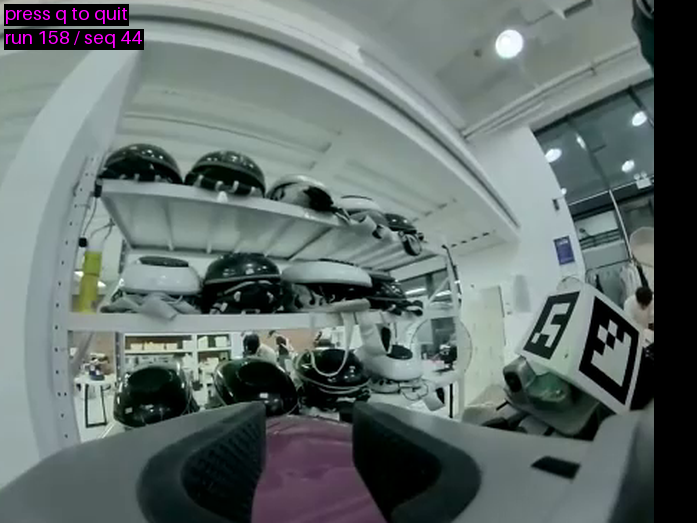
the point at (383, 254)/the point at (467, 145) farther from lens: The point at (467, 145).
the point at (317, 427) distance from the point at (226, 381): 59 centimetres.
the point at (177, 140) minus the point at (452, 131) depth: -247 centimetres.
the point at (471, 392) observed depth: 320 centimetres.
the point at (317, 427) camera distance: 28 centimetres.
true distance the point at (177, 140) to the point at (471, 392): 541 centimetres.
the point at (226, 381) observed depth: 69 centimetres.
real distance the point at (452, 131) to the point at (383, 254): 415 centimetres.
